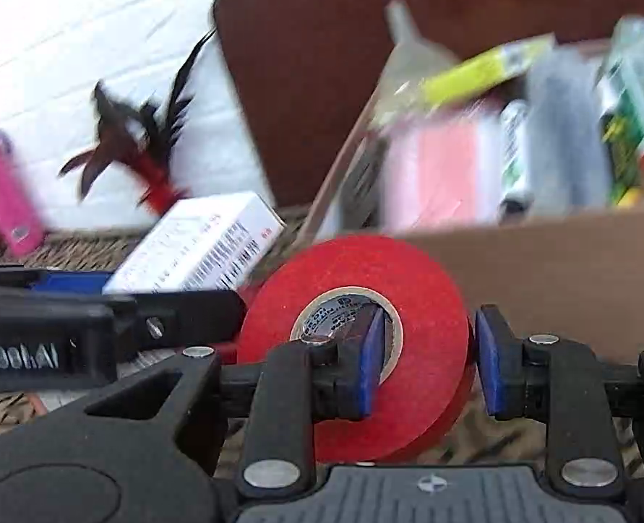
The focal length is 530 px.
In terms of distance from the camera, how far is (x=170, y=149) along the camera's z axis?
64.6 cm

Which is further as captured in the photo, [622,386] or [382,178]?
[382,178]

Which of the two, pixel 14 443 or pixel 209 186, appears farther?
pixel 209 186

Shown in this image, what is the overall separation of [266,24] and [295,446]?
0.514 m

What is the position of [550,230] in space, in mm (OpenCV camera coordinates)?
(110, -13, 245)

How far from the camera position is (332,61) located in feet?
1.677

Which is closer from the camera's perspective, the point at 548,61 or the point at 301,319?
the point at 301,319

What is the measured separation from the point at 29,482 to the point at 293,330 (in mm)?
93

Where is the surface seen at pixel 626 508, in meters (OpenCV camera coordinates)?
(0.032, 0.030, 0.050)

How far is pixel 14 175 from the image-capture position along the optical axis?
30.33 inches

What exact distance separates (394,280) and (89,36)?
2.018 feet

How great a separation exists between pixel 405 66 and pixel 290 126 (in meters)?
0.171

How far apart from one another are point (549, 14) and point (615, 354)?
31.1 cm

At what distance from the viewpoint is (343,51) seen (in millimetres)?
500

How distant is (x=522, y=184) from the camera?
0.276m

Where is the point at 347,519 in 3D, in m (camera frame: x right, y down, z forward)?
(0.002, 0.028, 0.055)

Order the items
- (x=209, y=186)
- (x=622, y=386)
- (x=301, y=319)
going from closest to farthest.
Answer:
(x=622, y=386) < (x=301, y=319) < (x=209, y=186)

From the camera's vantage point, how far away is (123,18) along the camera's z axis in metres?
0.563

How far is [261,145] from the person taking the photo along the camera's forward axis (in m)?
0.594

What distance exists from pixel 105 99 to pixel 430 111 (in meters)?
0.449

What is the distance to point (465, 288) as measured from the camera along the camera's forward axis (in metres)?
0.283

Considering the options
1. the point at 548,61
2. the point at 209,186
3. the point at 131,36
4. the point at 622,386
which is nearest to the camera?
the point at 622,386

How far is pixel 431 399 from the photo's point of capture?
4.86 inches
